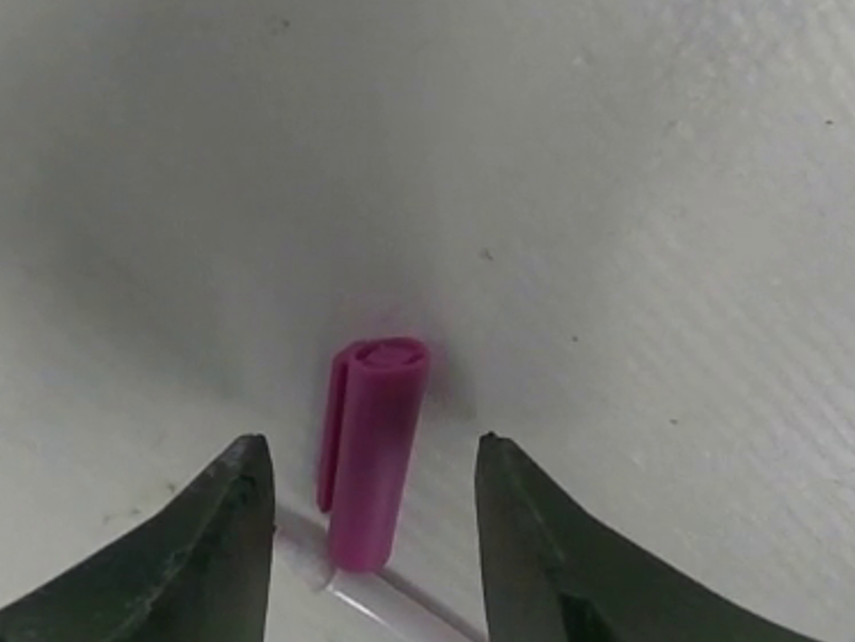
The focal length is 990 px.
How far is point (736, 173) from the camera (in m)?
0.134
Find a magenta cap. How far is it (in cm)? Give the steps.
Pixel: (372, 443)
Endpoints: (322, 445), (409, 463)
Size in pixels = sqrt((409 - 322)^2 + (463 - 445)^2) = 89 px
Real size ≈ 1.5 cm
Depth = focal length * real size / size in pixels = 990 * 1.5 / 89 = 16.7 cm
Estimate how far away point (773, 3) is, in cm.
12.3
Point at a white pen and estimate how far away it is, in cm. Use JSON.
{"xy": [404, 611], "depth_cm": 17.8}
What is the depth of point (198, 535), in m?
0.100
